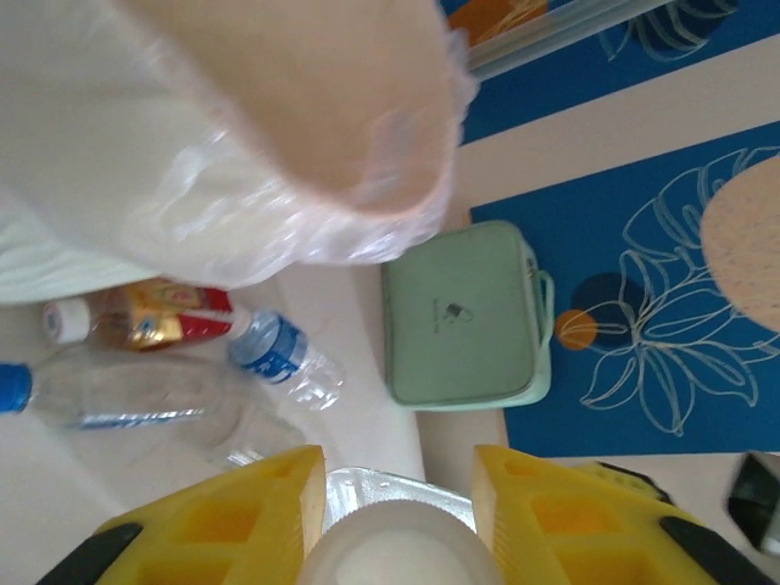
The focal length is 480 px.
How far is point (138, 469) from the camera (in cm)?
38.0
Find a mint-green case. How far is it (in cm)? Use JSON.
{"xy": [467, 297], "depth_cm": 68.0}
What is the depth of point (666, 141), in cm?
67.3
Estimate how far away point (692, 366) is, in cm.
64.5
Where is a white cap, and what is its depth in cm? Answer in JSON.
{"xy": [66, 317], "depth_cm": 31.8}
